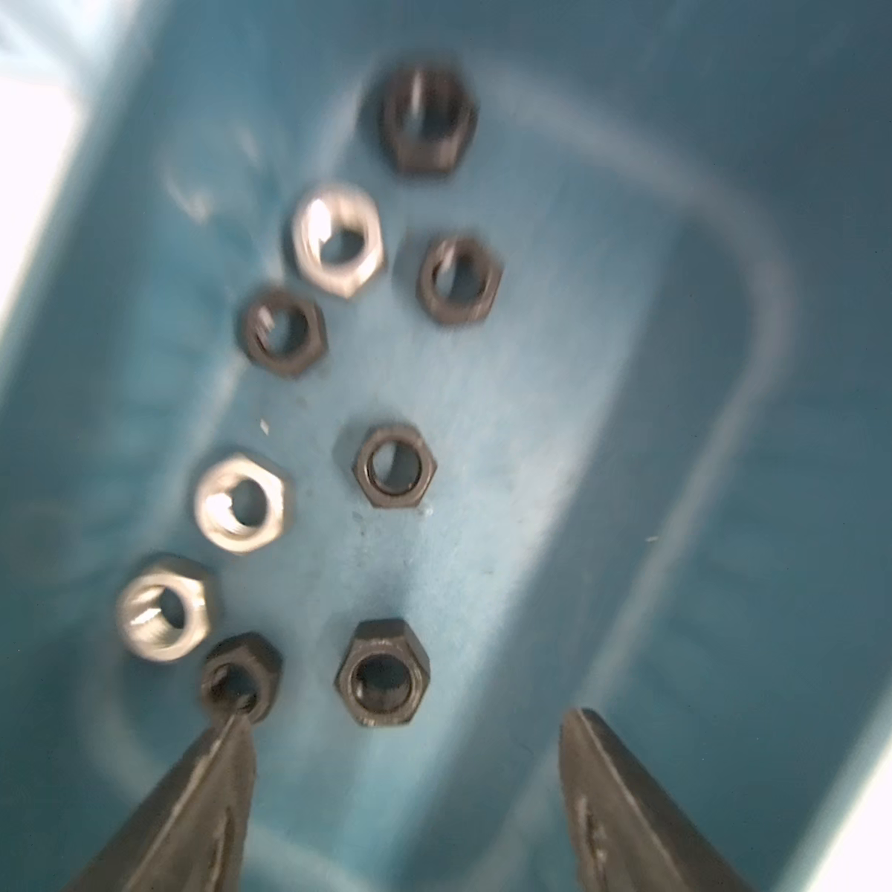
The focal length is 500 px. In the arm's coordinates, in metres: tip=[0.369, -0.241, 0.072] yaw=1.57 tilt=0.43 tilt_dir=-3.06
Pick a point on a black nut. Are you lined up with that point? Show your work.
Black nut: pixel (384, 676)
Spot straight below the gripper: (390, 634)
Gap right in the image ≈ -0.002 m
Gap up in the image ≈ -0.014 m
Image right, in the arm's axes = (cos(yaw), sin(yaw)) = (cos(1.57), sin(1.57)) = (0.001, 1.000)
Image up, in the arm's axes = (-sin(yaw), cos(yaw)) = (-1.000, 0.001)
Move = gap right × image right + gap up × image up = -0.002 × (0.001, 1.000) + (-0.014) × (-1.000, 0.001) = (0.014, -0.002) m
Goal = tip + move = (0.369, -0.241) + (0.014, -0.002) = (0.383, -0.243) m
Distance to move = √(0.014² + (-0.002)²) = 0.014 m
Lined up (within 0.02 m)? 0.014 < 0.02, so yes
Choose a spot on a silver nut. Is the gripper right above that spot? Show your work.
Silver nut: pixel (340, 209)
Spot straight below the gripper: (390, 634)
Gap right in the image ≈ -0.013 m
Gap up in the image ≈ 0.109 m
Image right, in the arm's axes = (cos(yaw), sin(yaw)) = (cos(1.57), sin(1.57)) = (0.001, 1.000)
Image up, in the arm's axes = (-sin(yaw), cos(yaw)) = (-1.000, 0.001)
Move = gap right × image right + gap up × image up = -0.013 × (0.001, 1.000) + 0.109 × (-1.000, 0.001) = (-0.109, -0.013) m
Goal = tip + move = (0.369, -0.241) + (-0.109, -0.013) = (0.260, -0.254) m
Distance to move = √((-0.109)² + (-0.013)²) = 0.110 m
Lined up (within 0.02 m)? 0.110 ≥ 0.02, so no
